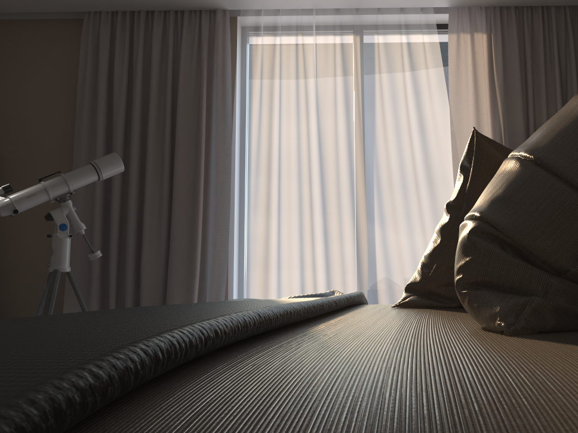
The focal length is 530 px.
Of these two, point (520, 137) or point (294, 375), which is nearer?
point (294, 375)

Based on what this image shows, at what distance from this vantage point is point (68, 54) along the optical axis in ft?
12.5

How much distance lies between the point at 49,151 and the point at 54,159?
0.21ft

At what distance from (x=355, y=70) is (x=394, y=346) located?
10.4ft

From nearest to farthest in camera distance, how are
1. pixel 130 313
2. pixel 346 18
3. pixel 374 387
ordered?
1. pixel 374 387
2. pixel 130 313
3. pixel 346 18

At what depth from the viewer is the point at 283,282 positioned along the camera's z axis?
133 inches

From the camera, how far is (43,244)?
3652 mm

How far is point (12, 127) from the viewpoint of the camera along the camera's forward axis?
12.4 ft

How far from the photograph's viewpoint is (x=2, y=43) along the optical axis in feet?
12.6

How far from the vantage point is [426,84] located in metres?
3.42

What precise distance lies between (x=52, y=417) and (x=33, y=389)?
0.8 inches

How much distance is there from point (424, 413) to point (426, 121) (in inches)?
130

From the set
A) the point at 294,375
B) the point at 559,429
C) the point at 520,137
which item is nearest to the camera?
the point at 559,429

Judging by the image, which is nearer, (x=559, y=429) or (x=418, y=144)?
(x=559, y=429)

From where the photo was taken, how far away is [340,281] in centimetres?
331

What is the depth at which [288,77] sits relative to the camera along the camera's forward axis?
3.54 m

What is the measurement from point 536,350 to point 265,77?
10.7 feet

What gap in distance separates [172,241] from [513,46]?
2.55m

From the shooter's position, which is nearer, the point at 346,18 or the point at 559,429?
the point at 559,429

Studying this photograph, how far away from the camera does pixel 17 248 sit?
3.67 meters

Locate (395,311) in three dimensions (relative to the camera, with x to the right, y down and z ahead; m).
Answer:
(0.23, 0.20, 1.11)

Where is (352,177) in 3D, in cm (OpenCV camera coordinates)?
(42, -26, 341)

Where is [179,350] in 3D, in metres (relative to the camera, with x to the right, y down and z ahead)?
(-0.08, 0.10, 0.41)
